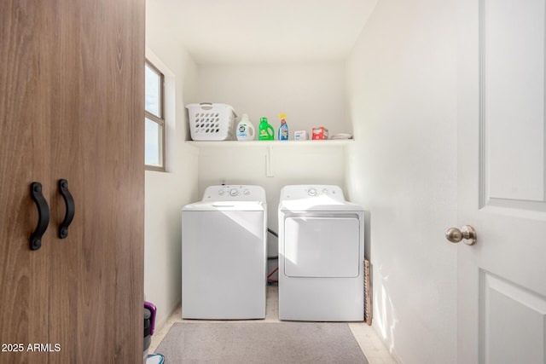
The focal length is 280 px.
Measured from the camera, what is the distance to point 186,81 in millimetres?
2711

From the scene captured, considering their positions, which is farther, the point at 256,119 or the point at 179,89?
the point at 256,119

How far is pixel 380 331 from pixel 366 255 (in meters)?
0.58

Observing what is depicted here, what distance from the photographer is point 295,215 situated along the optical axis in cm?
226

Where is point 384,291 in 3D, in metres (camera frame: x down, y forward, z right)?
(0.74, 1.90, 0.75)

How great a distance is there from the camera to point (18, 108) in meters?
0.51

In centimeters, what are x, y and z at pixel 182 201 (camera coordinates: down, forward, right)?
(18, 262, -84)

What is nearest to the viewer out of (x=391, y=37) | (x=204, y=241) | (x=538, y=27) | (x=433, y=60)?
(x=538, y=27)

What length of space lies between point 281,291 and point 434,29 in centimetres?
196

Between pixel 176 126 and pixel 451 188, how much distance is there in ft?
6.81

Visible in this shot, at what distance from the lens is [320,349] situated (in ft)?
6.13

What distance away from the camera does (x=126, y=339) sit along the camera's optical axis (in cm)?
86

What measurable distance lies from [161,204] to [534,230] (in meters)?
2.08

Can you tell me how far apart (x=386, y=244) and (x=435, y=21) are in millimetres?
1294

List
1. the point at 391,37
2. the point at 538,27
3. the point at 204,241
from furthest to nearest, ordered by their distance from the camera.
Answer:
the point at 204,241, the point at 391,37, the point at 538,27

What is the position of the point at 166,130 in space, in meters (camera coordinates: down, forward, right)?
(-0.43, 2.39, -0.90)

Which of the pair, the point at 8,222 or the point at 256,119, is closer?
the point at 8,222

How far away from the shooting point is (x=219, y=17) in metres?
2.20

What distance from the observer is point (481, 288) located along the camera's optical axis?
0.82m

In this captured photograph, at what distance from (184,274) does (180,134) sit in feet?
3.95

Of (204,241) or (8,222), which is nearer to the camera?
(8,222)

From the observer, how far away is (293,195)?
2.83 meters

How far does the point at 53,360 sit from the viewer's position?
58cm
